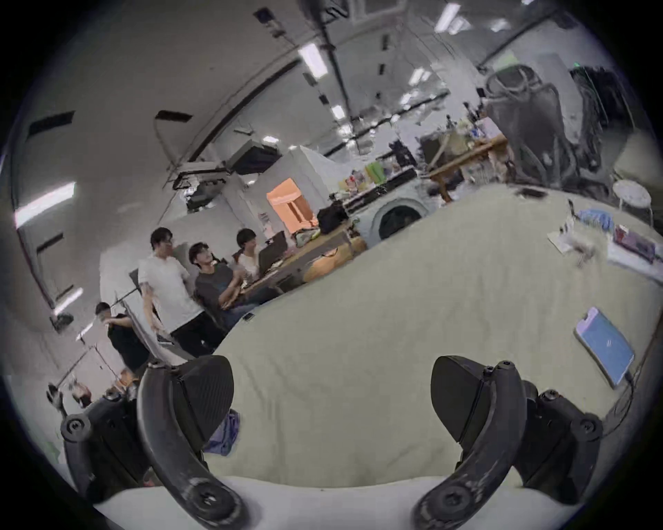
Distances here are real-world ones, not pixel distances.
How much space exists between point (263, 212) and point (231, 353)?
6.187 m

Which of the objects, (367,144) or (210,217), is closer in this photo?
(210,217)

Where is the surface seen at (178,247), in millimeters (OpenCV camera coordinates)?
(-3942, -465, 4056)

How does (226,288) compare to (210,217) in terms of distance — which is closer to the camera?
(226,288)

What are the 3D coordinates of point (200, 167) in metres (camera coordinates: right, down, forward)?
(-3.005, -2.260, 3.506)

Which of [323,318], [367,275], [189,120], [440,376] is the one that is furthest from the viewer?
[189,120]

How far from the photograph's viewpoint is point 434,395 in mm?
86

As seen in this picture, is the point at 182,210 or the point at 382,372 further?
the point at 182,210

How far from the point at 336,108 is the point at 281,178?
2995 millimetres

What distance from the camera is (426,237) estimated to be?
2.613 ft

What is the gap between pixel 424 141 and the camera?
49.16 inches

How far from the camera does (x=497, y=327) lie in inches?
10.76

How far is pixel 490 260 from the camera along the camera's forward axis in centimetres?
42.1

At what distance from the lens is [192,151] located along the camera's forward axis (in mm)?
4163

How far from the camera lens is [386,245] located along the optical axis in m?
1.027

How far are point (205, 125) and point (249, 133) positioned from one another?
216.2 cm

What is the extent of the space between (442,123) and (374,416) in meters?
9.060

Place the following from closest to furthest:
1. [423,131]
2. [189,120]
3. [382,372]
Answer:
[382,372], [189,120], [423,131]

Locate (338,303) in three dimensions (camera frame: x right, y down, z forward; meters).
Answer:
(0.029, 0.153, 0.771)

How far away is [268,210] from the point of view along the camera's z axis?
6.359m

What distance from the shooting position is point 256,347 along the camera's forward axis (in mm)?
818

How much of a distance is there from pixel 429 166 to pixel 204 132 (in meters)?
6.042

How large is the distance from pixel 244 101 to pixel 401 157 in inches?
243.97
